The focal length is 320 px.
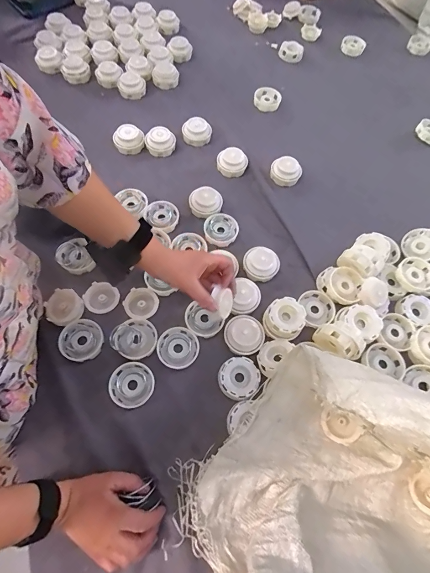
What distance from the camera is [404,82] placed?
0.785m

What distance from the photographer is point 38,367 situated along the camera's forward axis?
1.509ft

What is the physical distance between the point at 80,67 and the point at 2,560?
3.934 feet

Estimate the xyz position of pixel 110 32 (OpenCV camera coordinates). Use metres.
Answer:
(-0.256, -0.621, 0.782)

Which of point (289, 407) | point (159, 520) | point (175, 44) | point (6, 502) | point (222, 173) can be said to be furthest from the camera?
point (175, 44)

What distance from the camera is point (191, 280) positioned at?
0.419 metres

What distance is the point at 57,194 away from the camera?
0.354 metres

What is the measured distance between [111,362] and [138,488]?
0.169 m

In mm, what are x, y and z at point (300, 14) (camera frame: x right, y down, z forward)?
(233, -746, 876)

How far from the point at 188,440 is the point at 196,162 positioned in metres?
0.517

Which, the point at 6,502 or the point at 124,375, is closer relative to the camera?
the point at 6,502

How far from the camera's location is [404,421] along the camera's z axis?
317mm

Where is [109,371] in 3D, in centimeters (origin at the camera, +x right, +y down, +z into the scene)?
(-15.3, 12.4, 46.6)

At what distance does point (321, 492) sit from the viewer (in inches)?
15.64

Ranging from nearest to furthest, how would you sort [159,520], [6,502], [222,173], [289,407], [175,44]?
[6,502]
[159,520]
[289,407]
[222,173]
[175,44]

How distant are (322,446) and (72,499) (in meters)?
0.314

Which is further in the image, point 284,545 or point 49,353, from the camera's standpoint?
point 49,353

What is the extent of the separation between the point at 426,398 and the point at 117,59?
0.887 m

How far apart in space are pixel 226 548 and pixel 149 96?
2.813ft

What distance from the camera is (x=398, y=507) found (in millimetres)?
409

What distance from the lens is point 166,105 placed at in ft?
2.505

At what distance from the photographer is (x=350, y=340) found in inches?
17.80

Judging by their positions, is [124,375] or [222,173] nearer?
[124,375]
